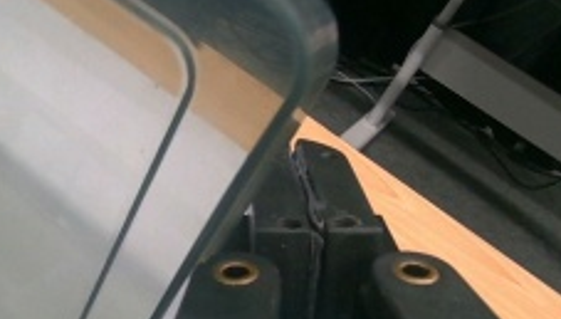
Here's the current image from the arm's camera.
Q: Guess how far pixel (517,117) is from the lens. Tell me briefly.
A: Close to 1.52 m.
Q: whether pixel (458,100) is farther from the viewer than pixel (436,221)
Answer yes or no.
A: yes
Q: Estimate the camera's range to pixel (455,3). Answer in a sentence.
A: It's about 1.38 m away.
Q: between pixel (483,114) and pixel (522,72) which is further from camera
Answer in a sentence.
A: Pixel (483,114), it's more distant.
